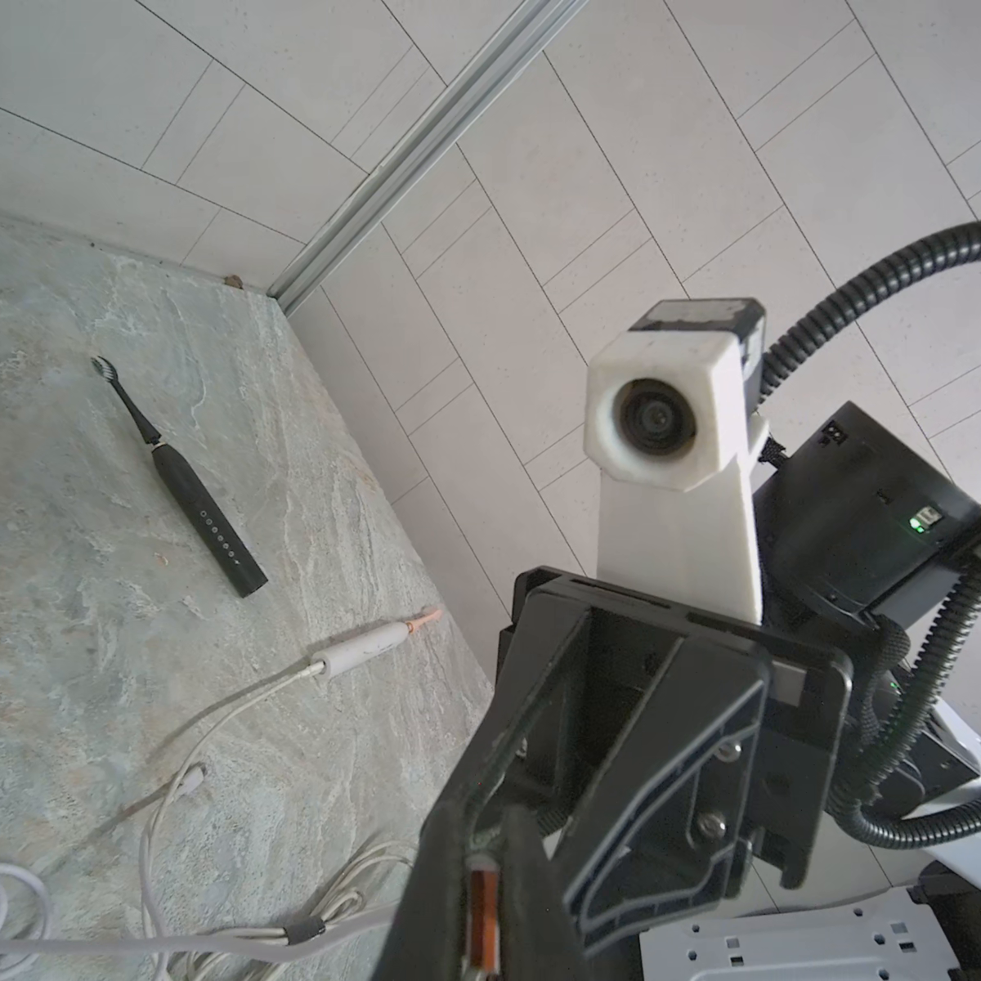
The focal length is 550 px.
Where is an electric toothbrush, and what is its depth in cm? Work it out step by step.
Location: (190, 488)
Endpoints: (98, 356), (255, 590)
Span in pixels = sqrt((255 - 98)**2 + (590 - 356)**2) = 282 px
True span ~ 22.2 cm
Distance from the camera = focal length * true span / span in pixels = 550 * 22.2 / 282 = 43.3 cm
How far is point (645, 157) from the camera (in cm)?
59.2
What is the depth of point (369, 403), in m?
0.747
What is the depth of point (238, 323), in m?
0.626
